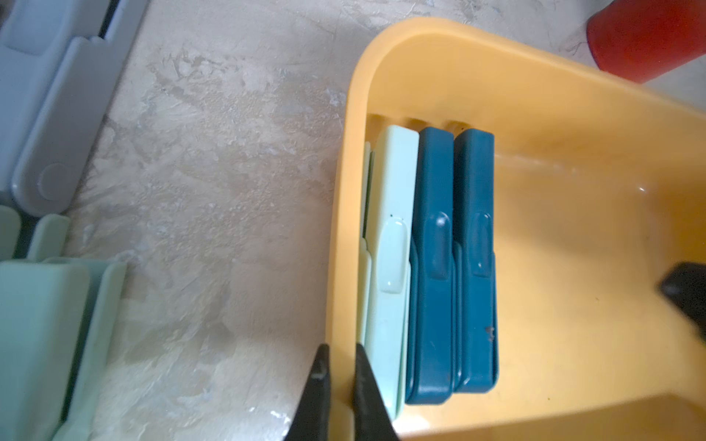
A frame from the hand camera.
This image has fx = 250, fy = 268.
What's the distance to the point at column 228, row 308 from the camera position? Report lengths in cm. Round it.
It's roughly 13cm from the lens.
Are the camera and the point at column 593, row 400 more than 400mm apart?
no
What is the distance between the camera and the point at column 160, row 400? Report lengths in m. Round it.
Somewhere near 0.12m.
